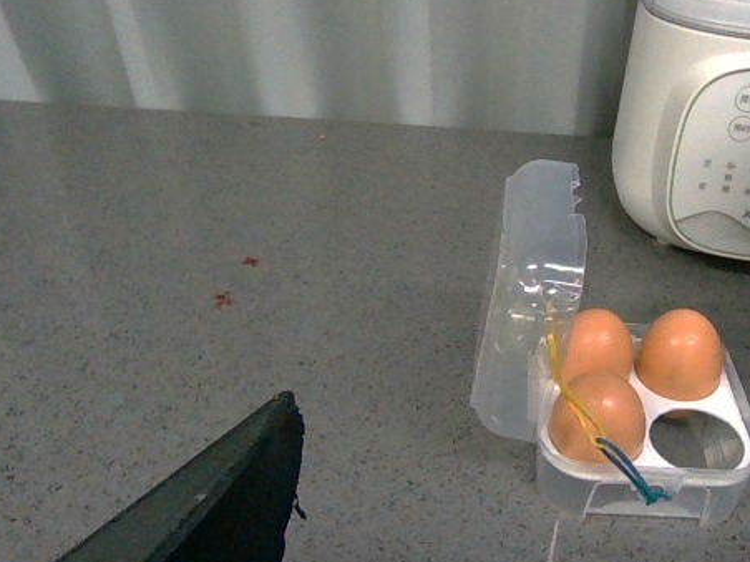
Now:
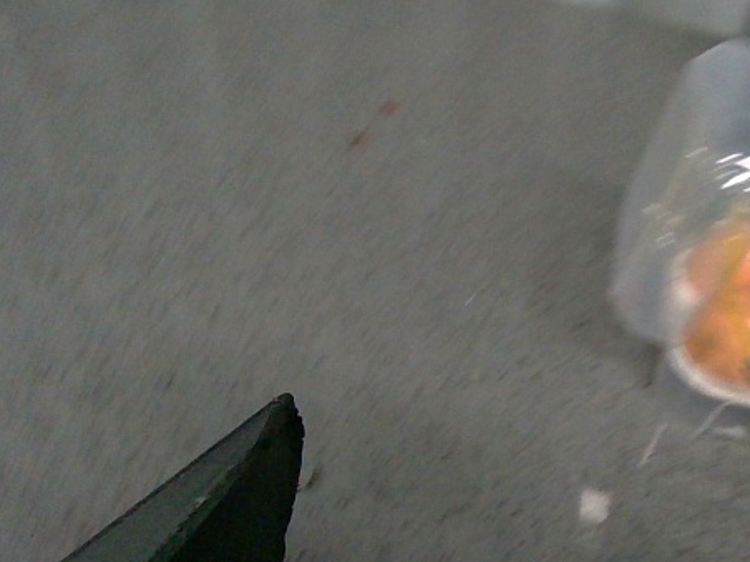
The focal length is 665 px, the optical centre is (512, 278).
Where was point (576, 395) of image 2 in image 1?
[466, 506]
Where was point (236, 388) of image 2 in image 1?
out of view
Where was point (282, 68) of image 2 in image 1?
[140, 242]
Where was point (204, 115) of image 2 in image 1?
[60, 304]
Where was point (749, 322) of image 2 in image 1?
[600, 404]
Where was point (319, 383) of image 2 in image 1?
hidden
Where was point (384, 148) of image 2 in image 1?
[251, 302]
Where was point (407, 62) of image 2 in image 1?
[266, 213]
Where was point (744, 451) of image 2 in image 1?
[631, 523]
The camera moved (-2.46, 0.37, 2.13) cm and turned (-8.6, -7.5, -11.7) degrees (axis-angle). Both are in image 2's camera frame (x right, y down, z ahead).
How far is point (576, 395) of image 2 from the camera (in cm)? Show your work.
Same point in image 1: (466, 506)
Lens distortion: small
With the camera's turn undone = (466, 506) rotated by (8.6, 7.5, 11.7) degrees = (519, 394)
Shift in x = 519 - 576 = -57 px
Pixels from centre = 519 - 512 = 7 px
Depth = (focal length · move right - pixels from centre · move ahead) / shift = (665 · (-2.46) - 7 · 2.13) / (-57) = (-1635.9 - 14.91) / (-57) = -1650.81 / (-57) = 29.0 cm
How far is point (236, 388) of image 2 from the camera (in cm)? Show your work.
Same point in image 1: out of view, so can't triangulate
Depth by eye ≈ 26.5 cm
